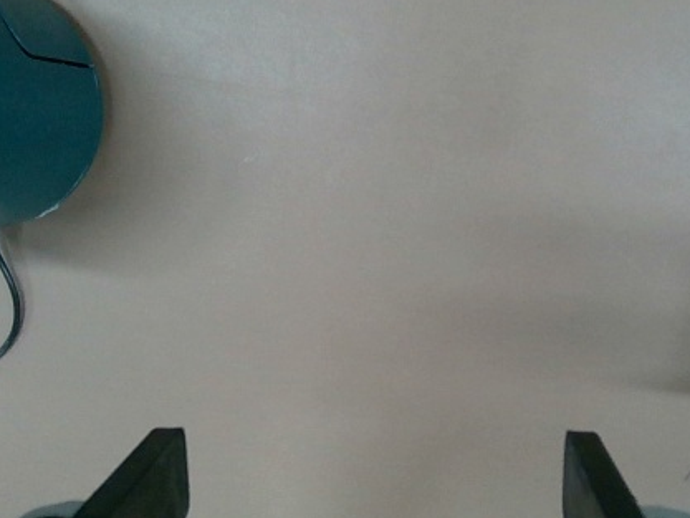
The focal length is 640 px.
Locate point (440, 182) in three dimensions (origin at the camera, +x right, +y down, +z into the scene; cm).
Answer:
(9.5, -7.5, 62.2)

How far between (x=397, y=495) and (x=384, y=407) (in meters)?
0.101

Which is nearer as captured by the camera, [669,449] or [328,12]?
[328,12]

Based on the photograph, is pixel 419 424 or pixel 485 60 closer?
pixel 485 60

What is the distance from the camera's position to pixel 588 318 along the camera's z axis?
637 millimetres

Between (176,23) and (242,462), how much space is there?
44.6cm

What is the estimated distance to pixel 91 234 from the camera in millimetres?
660

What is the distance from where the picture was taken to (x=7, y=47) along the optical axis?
48.4 cm

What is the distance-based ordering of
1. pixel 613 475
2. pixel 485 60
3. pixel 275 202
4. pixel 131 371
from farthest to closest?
pixel 131 371, pixel 275 202, pixel 485 60, pixel 613 475

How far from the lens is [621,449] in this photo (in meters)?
0.663

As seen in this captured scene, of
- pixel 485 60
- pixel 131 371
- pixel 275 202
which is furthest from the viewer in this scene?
pixel 131 371

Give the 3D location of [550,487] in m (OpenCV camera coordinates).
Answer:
(0.221, 0.245, 0.677)

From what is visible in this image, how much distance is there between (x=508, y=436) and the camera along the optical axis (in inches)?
26.35

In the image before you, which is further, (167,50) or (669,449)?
(669,449)

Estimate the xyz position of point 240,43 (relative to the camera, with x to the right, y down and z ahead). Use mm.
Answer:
(-97, -204, 611)

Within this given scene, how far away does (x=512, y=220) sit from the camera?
62.4cm

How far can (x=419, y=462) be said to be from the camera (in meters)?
0.683

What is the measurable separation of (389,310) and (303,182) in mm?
154

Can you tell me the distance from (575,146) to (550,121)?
3.5 cm

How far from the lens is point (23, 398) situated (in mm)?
702

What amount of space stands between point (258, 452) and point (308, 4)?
455 mm

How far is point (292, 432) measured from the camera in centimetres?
68.7
